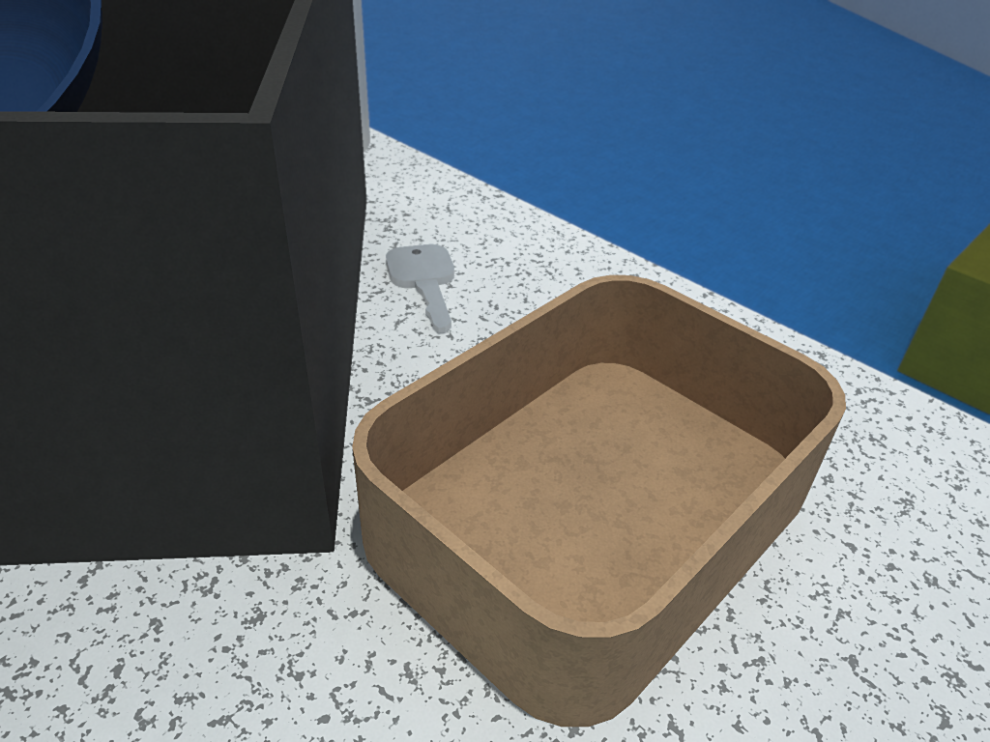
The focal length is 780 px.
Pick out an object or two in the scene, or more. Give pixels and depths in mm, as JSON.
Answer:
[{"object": "tray", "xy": [590, 487], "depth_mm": 230}]

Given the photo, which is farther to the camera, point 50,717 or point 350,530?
point 350,530

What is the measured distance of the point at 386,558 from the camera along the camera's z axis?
19.8 cm

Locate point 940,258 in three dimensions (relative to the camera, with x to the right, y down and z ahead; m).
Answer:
(1.086, -0.275, 1.911)

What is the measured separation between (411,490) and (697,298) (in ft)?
0.494

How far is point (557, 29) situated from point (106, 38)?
3.171 metres

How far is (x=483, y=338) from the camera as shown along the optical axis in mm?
287

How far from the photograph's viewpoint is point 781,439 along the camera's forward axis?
24.1 centimetres

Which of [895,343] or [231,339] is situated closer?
[231,339]

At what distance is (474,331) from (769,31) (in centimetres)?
350.5

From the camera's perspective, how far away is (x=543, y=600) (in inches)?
7.86

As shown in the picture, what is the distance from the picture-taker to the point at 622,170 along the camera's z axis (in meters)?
2.214

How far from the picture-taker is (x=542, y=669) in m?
0.165

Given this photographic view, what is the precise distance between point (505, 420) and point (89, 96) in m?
0.223

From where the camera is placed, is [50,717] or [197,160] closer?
[197,160]

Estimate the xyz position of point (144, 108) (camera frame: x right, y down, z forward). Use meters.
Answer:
(-0.145, -0.109, 0.325)

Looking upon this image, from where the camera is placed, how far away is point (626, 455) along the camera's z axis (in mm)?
240

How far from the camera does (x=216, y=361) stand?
0.549ft
